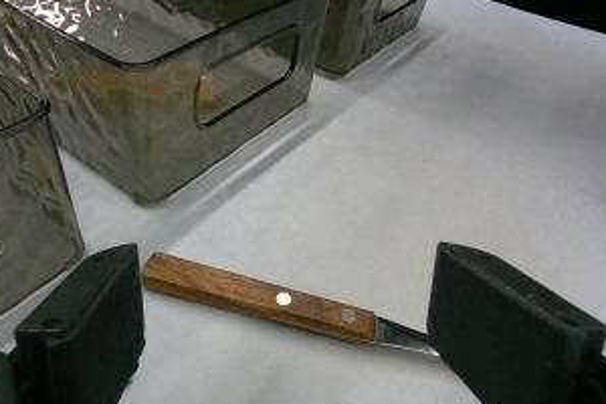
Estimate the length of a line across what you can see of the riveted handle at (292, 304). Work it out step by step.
Actual span ≈ 1.4 cm
Edge pixels: (287, 324), (296, 291)
Span in the image = √((296 - 287)² + (324 - 291)²) = 34 px
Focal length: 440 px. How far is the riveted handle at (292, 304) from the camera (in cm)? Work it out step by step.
Depth = focal length × actual span / span in the image = 440 × 1.4 / 34 = 18.1 cm
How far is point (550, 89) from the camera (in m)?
0.350
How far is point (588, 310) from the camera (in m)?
0.205
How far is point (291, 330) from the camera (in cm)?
18.4
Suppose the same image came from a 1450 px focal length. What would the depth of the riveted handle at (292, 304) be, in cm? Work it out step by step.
Depth = focal length × actual span / span in the image = 1450 × 1.4 / 34 = 59.7 cm
